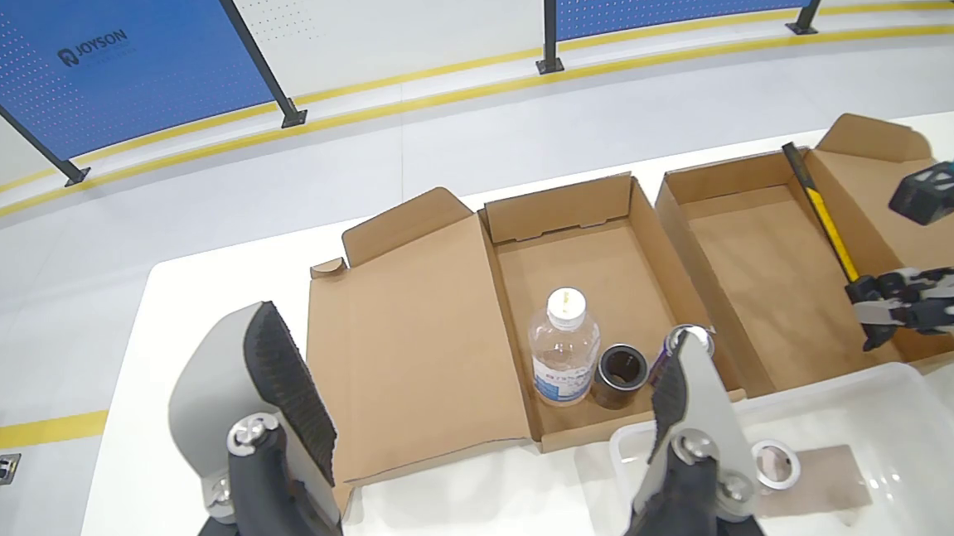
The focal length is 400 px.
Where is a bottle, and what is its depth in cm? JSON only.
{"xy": [565, 335], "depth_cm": 33.5}
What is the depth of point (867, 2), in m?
2.14
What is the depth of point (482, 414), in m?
0.41
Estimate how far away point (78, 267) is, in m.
1.85
